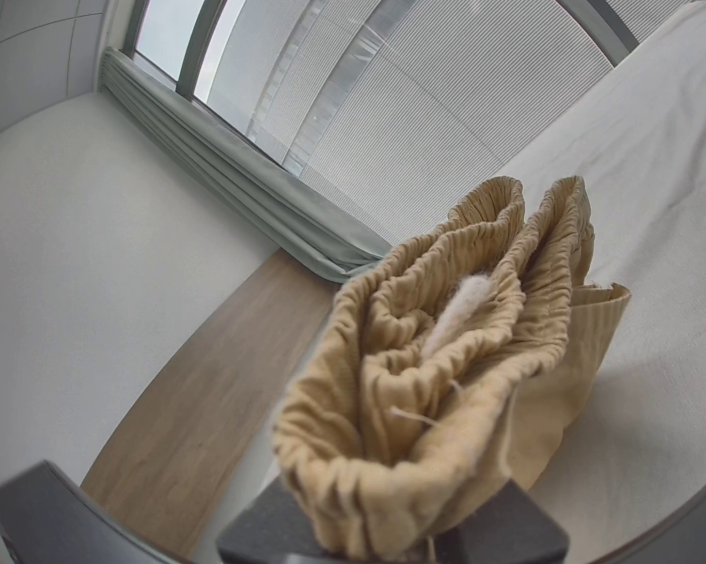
Which one is more in the foreground, pixel (x=384, y=45) or pixel (x=291, y=106)?
Answer:
pixel (x=384, y=45)
i need the depth for pixel (x=442, y=172)
Answer:
Roughly 37.7 inches.
Distance, pixel (x=442, y=172) to pixel (x=233, y=223)?
Answer:
42.3 inches or so.
Is it the case that pixel (x=614, y=346) lies farther from the camera than pixel (x=233, y=223)?
Answer:
no
Which object lies further away from the lens, pixel (x=356, y=66) or pixel (x=263, y=69)?
Answer:
My answer is pixel (x=263, y=69).
Any idea how far pixel (x=356, y=66) is from pixel (x=263, y=69)?
Answer:
Straight line: 19.2 inches.
